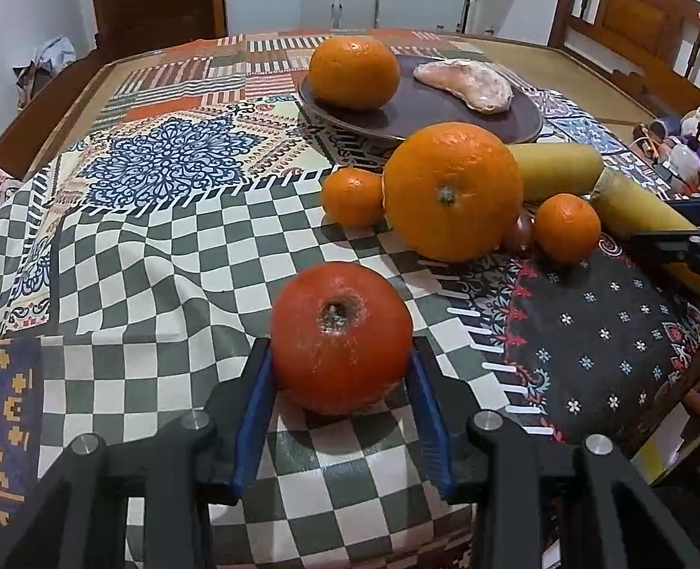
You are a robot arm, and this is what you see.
In this image, which is closer: the surface at x=30, y=184 or the surface at x=368, y=205?
the surface at x=368, y=205

Find the real distance, not the image one, between the surface at x=30, y=184 and the surface at x=524, y=451.
34.8 centimeters

I'm trying to figure out if the surface at x=524, y=451 or the surface at x=74, y=204 is closer to the camera. Which?
the surface at x=524, y=451

Find the depth of the surface at x=401, y=272.
17.6 centimeters

Find the depth of the surface at x=290, y=231.
19.4 centimeters

